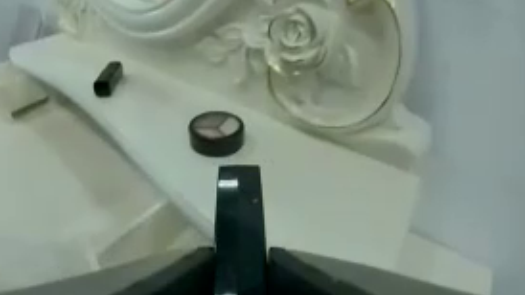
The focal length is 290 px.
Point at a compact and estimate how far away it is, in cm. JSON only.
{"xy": [219, 133], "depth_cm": 24.5}
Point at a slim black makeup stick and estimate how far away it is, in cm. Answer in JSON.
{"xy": [238, 236], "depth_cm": 11.1}
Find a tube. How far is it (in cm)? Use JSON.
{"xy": [106, 79], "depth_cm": 33.3}
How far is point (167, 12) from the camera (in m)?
0.316
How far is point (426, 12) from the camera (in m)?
0.199
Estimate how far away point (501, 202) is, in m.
0.199
